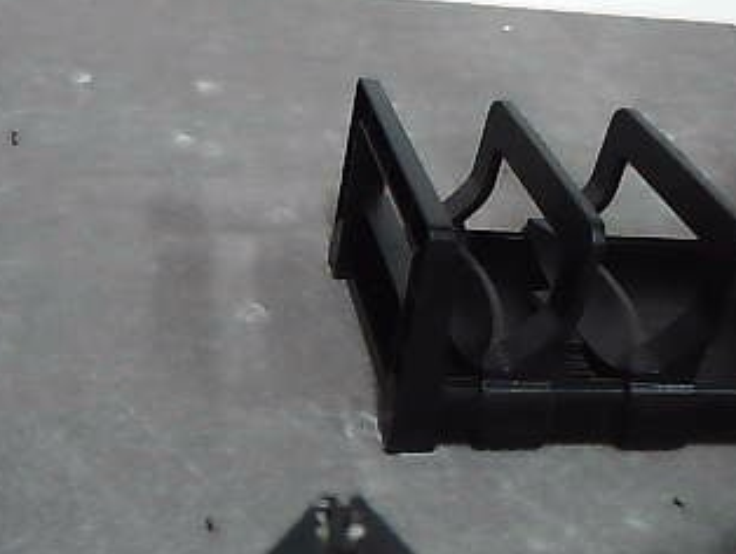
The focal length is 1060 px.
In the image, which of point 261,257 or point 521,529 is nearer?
point 521,529

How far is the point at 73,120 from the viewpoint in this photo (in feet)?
1.658

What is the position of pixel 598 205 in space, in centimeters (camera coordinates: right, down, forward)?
(9.0, -2.8, 42.2)

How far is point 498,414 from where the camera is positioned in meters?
0.336

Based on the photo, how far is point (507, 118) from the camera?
390 mm

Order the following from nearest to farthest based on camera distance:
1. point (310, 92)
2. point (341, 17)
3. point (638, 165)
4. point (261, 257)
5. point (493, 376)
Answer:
point (493, 376) → point (638, 165) → point (261, 257) → point (310, 92) → point (341, 17)

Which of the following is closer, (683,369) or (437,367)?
(437,367)

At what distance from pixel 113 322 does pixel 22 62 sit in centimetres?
24.4

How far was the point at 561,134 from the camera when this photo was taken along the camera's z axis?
58.9 centimetres

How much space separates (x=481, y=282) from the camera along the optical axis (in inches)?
14.89

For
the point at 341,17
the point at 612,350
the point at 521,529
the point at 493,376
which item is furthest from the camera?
the point at 341,17

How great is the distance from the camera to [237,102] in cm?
55.8

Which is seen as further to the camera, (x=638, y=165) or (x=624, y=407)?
(x=638, y=165)

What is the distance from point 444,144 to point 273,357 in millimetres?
225

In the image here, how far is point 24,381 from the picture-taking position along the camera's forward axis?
33.4 centimetres

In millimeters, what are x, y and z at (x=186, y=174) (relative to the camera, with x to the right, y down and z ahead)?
(-81, -46, 475)

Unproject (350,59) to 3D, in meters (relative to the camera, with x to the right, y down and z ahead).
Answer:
(-0.011, -0.129, 0.641)

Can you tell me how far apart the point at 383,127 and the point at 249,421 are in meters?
0.109

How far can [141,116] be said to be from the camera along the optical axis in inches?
20.58

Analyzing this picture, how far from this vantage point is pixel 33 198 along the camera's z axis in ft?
1.428

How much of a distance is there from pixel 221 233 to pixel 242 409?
0.115 m

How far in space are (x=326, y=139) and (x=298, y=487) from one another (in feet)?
0.842

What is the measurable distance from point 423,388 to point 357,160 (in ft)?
0.359
